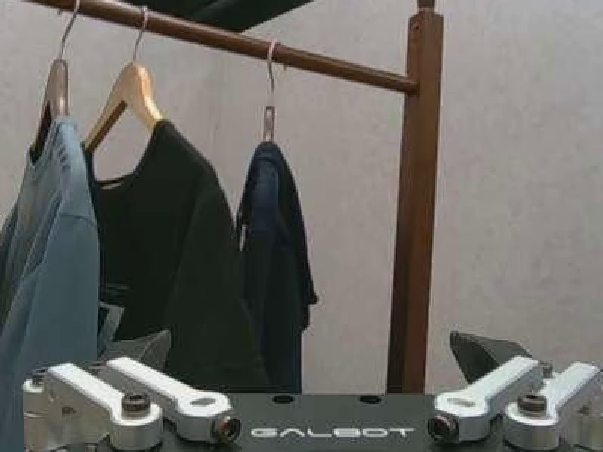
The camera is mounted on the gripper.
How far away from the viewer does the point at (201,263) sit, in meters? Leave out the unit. 0.688
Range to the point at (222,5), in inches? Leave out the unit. 206.1
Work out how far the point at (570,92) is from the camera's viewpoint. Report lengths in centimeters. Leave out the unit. 136.0
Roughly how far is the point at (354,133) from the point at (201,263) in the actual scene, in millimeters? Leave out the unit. 971
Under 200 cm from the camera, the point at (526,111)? yes
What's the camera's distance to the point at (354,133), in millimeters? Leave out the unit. 1578
